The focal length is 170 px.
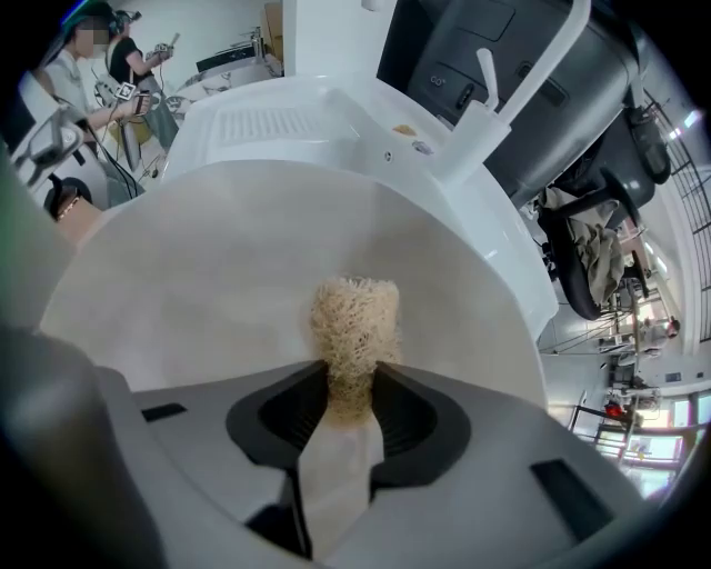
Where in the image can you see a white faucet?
(489, 117)

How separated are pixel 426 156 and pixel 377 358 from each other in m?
0.30

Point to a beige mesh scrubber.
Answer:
(354, 328)

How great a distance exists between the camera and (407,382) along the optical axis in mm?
68

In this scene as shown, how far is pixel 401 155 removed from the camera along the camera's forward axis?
0.23 meters

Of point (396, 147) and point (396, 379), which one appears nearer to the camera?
point (396, 379)

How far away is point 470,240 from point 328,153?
0.31 m

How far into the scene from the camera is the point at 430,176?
0.21 meters

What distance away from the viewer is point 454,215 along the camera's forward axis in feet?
0.63

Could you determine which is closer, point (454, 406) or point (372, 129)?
point (454, 406)

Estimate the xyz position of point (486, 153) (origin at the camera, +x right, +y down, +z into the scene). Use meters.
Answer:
(0.163, -0.158, 0.144)

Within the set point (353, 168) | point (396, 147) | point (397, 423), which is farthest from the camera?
point (353, 168)

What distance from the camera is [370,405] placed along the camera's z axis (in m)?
0.09

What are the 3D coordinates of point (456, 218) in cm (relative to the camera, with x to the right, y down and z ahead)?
(13.3, -8.2, 19.2)

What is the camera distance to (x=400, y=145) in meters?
0.23

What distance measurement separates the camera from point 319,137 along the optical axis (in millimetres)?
267

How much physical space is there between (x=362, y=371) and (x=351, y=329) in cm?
2.6

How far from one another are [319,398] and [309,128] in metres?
0.43

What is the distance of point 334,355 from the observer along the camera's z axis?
3.70 inches
